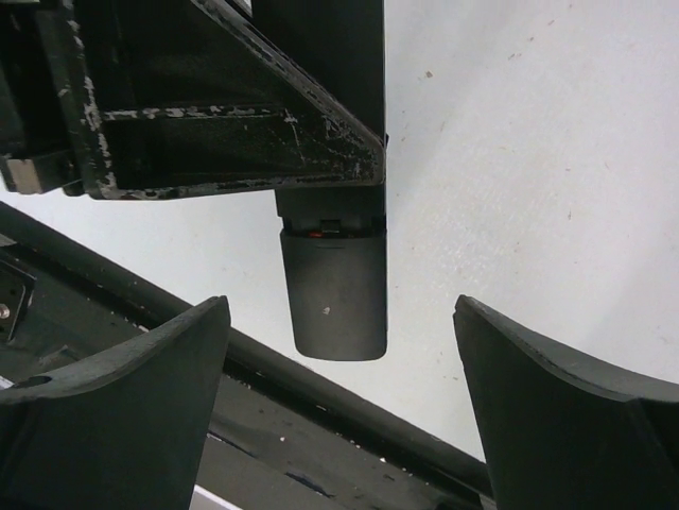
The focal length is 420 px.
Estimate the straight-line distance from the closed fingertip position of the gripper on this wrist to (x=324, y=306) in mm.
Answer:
11

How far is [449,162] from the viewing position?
11.92 inches

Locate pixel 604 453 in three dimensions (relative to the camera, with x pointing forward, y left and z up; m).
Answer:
(0.064, -0.041, -0.030)

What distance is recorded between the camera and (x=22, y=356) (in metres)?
0.380

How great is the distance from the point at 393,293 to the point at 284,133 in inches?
8.81

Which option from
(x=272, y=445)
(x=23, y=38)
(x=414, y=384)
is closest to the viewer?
(x=23, y=38)

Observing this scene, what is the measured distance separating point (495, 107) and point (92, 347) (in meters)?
0.390

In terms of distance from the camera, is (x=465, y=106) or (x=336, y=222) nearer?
(x=336, y=222)

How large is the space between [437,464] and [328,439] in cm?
9.9

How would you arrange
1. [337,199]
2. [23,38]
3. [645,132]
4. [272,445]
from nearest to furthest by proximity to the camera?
[23,38], [337,199], [645,132], [272,445]

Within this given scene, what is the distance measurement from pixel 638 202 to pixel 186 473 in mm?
326

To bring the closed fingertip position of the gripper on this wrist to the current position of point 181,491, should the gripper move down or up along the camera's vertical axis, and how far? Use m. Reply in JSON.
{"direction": "down", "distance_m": 0.044}

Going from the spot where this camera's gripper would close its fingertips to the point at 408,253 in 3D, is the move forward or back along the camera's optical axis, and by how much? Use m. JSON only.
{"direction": "forward", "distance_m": 0.172}

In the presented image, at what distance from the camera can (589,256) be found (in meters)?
0.305

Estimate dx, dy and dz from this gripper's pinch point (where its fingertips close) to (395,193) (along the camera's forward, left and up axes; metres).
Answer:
(0.163, -0.040, 0.065)

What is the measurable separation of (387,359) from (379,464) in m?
0.101

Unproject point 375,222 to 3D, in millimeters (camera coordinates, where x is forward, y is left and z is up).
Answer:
(145, -11, 12)

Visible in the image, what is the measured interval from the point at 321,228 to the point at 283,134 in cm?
3.6

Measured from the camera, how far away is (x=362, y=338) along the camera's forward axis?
0.165 metres

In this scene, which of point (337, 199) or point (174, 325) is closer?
point (174, 325)

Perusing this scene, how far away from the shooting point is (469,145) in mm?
299

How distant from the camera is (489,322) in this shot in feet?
0.373

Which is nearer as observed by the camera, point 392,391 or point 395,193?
point 395,193

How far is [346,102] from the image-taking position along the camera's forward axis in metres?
0.128

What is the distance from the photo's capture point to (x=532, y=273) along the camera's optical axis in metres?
0.313

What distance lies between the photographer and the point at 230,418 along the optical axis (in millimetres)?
370

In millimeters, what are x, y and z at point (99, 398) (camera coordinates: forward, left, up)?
(71, 43, -24)
